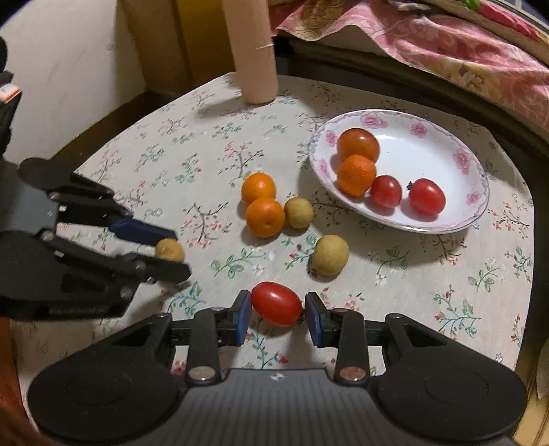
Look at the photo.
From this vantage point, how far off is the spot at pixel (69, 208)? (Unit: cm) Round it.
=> 13
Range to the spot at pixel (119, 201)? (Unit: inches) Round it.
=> 10
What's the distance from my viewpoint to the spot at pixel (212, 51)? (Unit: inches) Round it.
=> 24
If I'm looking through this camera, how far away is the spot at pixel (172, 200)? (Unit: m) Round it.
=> 0.25
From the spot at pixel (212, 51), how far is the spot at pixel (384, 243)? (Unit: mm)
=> 767
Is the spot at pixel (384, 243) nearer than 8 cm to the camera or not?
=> No
